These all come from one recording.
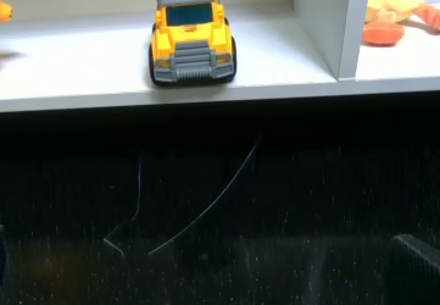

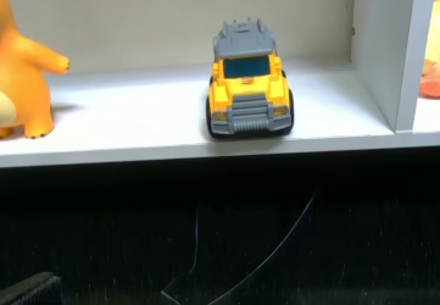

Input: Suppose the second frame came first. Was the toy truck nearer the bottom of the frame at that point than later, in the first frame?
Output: yes
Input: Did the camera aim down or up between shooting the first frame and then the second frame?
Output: up
